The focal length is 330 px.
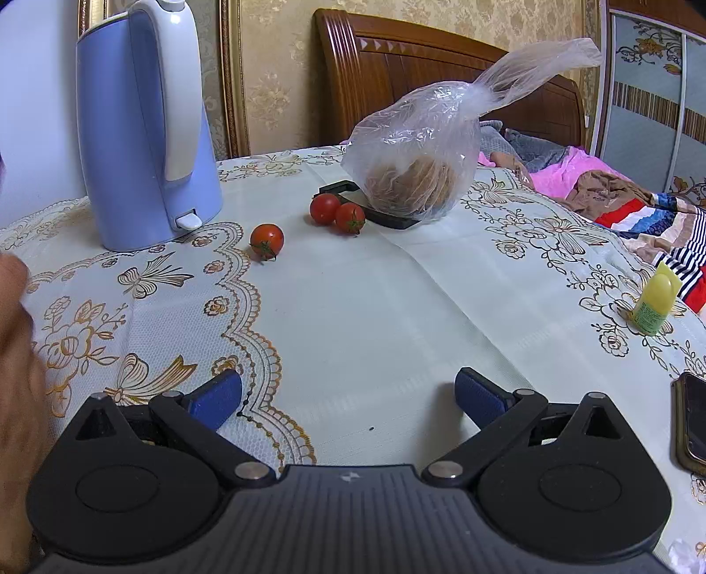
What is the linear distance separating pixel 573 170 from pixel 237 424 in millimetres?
1317

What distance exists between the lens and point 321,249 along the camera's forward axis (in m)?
0.255

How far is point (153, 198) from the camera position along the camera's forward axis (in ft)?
0.811

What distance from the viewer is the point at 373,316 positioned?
194 mm

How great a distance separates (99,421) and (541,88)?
1.872 meters

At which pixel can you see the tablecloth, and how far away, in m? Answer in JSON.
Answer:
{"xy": [374, 309], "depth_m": 0.199}

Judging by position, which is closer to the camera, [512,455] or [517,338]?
[512,455]

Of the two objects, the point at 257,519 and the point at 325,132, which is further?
the point at 325,132

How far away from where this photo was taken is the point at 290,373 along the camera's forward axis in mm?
161

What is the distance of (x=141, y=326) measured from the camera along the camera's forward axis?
0.183m

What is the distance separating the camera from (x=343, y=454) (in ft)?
0.414

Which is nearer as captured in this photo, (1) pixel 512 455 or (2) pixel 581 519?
(2) pixel 581 519

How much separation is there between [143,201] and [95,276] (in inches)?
3.20

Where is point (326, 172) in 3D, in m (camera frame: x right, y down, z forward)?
(-0.030, -0.161, 0.413)

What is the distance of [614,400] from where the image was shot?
13.5 centimetres

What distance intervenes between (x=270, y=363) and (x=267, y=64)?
0.868 m

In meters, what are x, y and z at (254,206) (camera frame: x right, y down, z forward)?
(-0.099, -0.093, 0.329)

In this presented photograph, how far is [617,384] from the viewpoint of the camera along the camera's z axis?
143 millimetres
